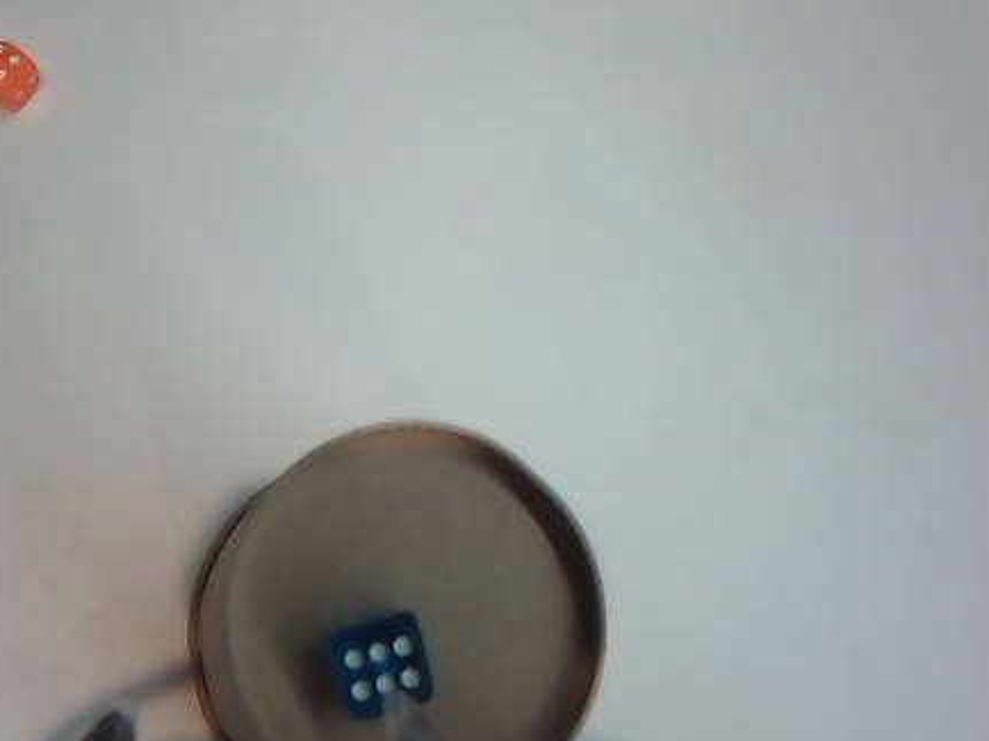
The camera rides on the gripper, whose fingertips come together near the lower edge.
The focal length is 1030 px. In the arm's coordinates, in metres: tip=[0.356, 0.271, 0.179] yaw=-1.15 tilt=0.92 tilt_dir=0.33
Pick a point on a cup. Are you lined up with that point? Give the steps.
Cup: pixel (497, 564)
Spot straight below the gripper: (256, 708)
Gap right in the image ≈ 0.032 m
Gap up in the image ≈ 0.020 m
Image right, in the arm's axes = (cos(yaw), sin(yaw)) = (cos(-1.15), sin(-1.15)) = (0.408, -0.913)
Image up, in the arm's axes = (-sin(yaw), cos(yaw)) = (0.913, 0.408)
Move = gap right × image right + gap up × image up = 0.032 × (0.408, -0.913) + 0.020 × (0.913, 0.408) = (0.031, -0.021) m
Target = tip + move = (0.356, 0.271) + (0.031, -0.021) = (0.387, 0.250) m
Length of the move = √(0.031² + (-0.021)²) = 0.037 m
Lined up (within 0.02 m)? 0.037 ≥ 0.02, so no
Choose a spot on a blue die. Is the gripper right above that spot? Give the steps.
Blue die: pixel (377, 660)
Spot straight below the gripper: (256, 708)
Gap right in the image ≈ 0.015 m
Gap up in the image ≈ 0.006 m
Image right, in the arm's axes = (cos(yaw), sin(yaw)) = (cos(-1.15), sin(-1.15)) = (0.408, -0.913)
Image up, in the arm's axes = (-sin(yaw), cos(yaw)) = (0.913, 0.408)
Move = gap right × image right + gap up × image up = 0.015 × (0.408, -0.913) + 0.006 × (0.913, 0.408) = (0.012, -0.011) m
Target = tip + move = (0.356, 0.271) + (0.012, -0.011) = (0.368, 0.260) m
Length of the move = √(0.012² + (-0.011)²) = 0.016 m
Lined up (within 0.02 m)? 0.016 < 0.02, so yes
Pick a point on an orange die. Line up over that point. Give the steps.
Orange die: pixel (5, 74)
Spot straight below the gripper: (256, 708)
Gap right in the image ≈ -0.067 m
Gap up in the image ≈ 0.139 m
Image right, in the arm's axes = (cos(yaw), sin(yaw)) = (cos(-1.15), sin(-1.15)) = (0.408, -0.913)
Image up, in the arm's axes = (-sin(yaw), cos(yaw)) = (0.913, 0.408)
Move = gap right × image right + gap up × image up = -0.067 × (0.408, -0.913) + 0.139 × (0.913, 0.408) = (0.100, 0.118) m
Target = tip + move = (0.356, 0.271) + (0.100, 0.118) = (0.456, 0.389) m
Length of the move = √(0.100² + 0.118²) = 0.155 m
Lined up already (within 0.02 m)? 0.155 ≥ 0.02, so no
